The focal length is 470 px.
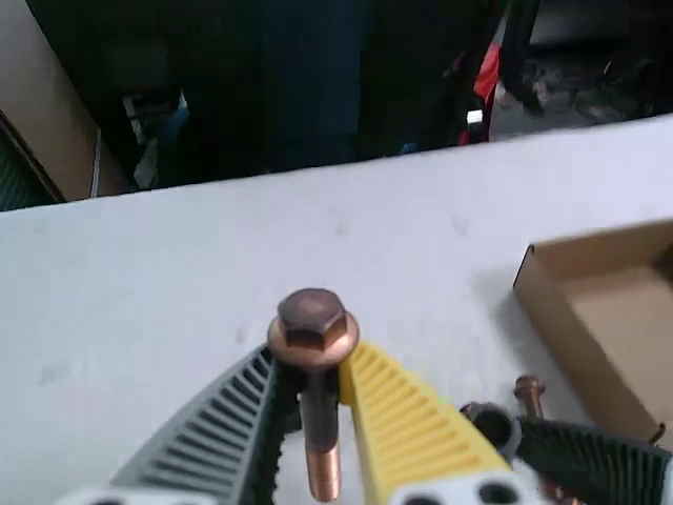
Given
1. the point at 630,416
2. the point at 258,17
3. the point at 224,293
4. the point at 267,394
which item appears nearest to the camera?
the point at 267,394

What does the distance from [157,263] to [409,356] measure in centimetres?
24.2

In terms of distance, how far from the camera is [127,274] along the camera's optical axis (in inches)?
16.78

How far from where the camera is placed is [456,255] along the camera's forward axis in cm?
41.1

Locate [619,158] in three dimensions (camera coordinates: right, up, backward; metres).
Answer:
(0.295, 0.102, -0.499)

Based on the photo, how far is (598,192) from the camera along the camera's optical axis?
1.518 ft

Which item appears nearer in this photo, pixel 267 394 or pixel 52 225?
pixel 267 394

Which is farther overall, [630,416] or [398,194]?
[398,194]

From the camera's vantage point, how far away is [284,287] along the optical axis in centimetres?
39.7

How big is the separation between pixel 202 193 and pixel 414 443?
0.447 metres

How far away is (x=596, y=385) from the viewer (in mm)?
320

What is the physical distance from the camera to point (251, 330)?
0.373m

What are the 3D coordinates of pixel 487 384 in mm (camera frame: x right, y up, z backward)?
(104, -89, -330)

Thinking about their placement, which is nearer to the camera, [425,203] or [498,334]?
[498,334]

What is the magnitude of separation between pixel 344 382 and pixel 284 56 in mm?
601

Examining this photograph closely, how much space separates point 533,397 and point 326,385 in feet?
0.803

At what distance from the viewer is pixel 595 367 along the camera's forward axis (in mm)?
320

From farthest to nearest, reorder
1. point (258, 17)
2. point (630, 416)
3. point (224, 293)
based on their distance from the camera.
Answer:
point (258, 17)
point (224, 293)
point (630, 416)

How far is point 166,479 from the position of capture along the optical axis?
0.253 feet

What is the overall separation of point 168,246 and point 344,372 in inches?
14.56

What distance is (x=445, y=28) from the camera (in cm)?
69.9

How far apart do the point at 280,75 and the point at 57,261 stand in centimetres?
37.1

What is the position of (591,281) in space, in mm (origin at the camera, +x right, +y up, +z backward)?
(209, -21, -394)
